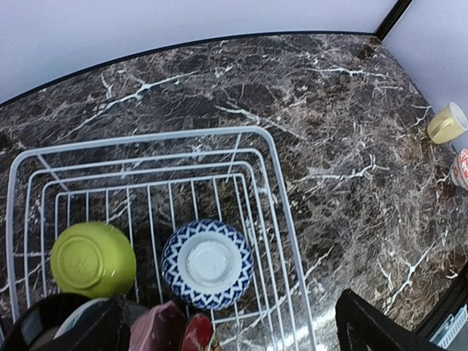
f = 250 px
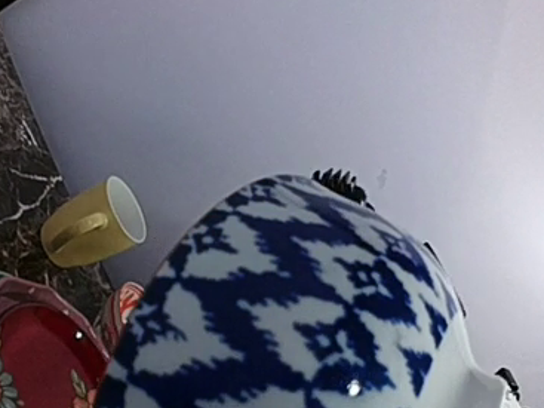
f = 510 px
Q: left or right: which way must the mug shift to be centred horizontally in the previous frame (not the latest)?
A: left
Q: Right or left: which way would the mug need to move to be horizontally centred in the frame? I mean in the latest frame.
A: right
